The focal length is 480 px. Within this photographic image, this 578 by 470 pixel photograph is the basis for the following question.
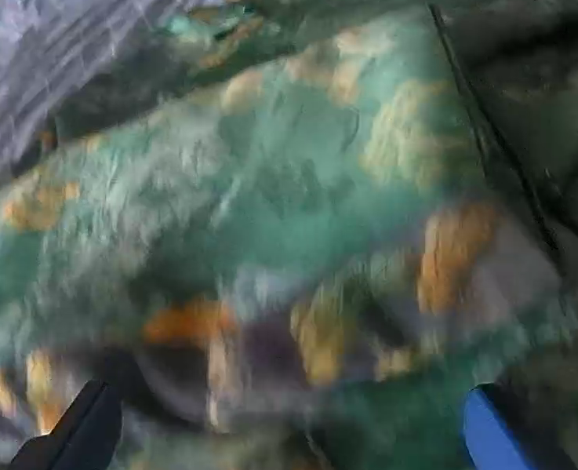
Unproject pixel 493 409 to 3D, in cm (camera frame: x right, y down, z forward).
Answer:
(4.5, 3.8, 9.4)

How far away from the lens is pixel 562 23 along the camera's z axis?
0.676 feet

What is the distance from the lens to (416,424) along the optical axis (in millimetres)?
122

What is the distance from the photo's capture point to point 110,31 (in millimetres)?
644

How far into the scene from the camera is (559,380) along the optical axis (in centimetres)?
12.3

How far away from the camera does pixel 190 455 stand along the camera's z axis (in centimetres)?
13.0

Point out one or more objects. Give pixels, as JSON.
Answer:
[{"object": "garment", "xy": [293, 177]}]

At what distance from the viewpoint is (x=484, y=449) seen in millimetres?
94

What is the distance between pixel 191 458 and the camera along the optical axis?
13.0cm

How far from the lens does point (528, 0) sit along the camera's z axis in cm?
20.5

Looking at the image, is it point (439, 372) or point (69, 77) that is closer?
point (439, 372)

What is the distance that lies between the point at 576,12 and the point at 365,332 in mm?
213

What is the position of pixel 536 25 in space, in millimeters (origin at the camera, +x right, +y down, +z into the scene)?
(124, -107, 205)

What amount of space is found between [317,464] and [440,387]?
4.0cm

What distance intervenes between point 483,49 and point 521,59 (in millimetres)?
20

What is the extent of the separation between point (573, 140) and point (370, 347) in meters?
0.132

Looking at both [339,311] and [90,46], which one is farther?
[90,46]
